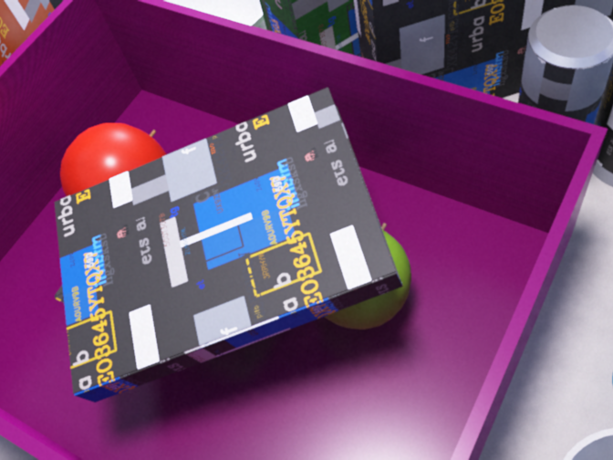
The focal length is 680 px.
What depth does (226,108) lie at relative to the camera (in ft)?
1.90

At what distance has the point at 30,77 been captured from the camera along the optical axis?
0.52 m

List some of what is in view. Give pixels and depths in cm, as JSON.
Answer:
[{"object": "book", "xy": [217, 248], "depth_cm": 40.8}]

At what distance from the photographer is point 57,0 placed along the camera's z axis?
203.7 cm

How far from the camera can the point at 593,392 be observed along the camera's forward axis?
43.0 cm

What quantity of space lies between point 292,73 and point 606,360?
0.29 metres

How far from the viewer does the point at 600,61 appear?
0.40 metres

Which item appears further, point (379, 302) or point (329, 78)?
point (329, 78)

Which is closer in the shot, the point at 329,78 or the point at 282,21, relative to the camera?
the point at 329,78

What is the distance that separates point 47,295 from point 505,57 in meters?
0.40

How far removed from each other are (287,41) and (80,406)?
28.9 centimetres

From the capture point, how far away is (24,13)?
0.54m

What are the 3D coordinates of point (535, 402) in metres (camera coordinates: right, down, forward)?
(0.146, 0.110, 0.432)

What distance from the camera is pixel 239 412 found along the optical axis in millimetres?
458

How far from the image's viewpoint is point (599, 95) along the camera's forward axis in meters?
0.43

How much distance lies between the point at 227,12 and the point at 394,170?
10.26 inches

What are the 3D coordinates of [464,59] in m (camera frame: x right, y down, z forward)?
(0.120, -0.128, 0.513)
